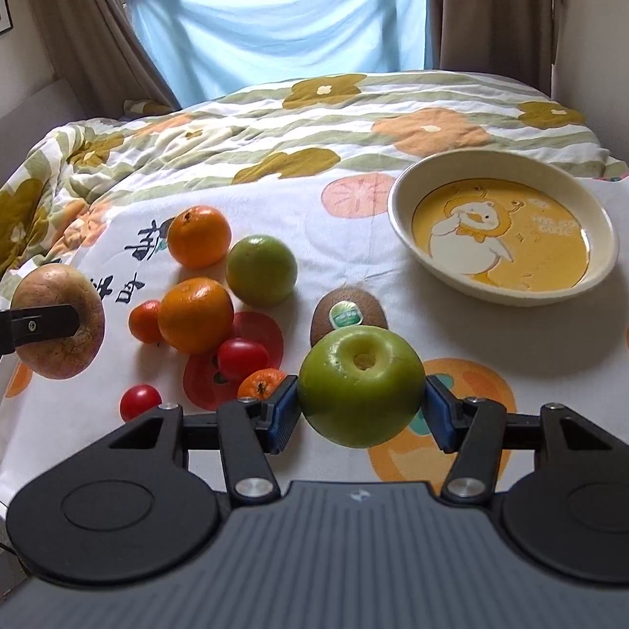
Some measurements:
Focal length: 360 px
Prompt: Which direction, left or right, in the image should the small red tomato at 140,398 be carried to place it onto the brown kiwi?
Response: Right.

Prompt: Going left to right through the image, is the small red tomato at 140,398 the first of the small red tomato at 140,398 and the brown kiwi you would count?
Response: Yes.

